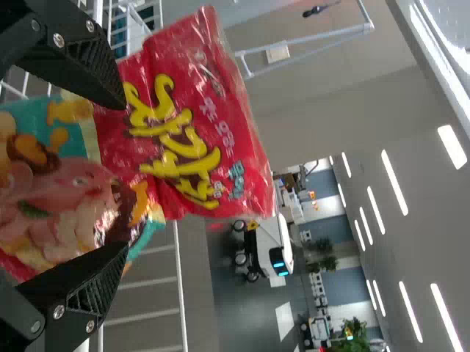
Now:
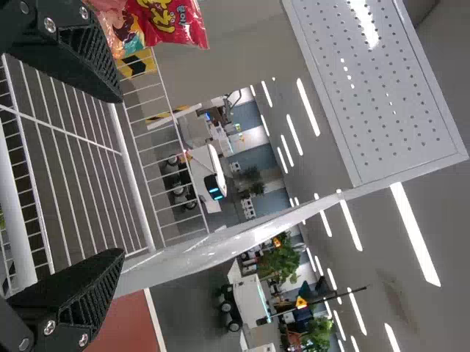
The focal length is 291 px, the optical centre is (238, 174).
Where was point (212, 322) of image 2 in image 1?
out of view
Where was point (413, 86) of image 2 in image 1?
out of view
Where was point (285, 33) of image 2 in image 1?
[375, 101]
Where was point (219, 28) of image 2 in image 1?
[298, 95]
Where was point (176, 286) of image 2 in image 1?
out of view
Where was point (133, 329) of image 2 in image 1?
out of view
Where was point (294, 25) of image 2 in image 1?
[438, 69]
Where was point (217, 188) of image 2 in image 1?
[283, 263]
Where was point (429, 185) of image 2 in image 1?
out of view
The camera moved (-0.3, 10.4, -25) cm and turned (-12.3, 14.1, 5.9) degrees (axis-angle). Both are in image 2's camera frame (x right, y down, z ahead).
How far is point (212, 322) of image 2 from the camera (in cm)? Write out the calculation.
Match in image 1: out of view, so can't triangulate
Depth ≈ 390.2 cm
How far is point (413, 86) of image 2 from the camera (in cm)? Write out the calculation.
Match in image 1: out of view, so can't triangulate
Depth ≈ 47.5 cm
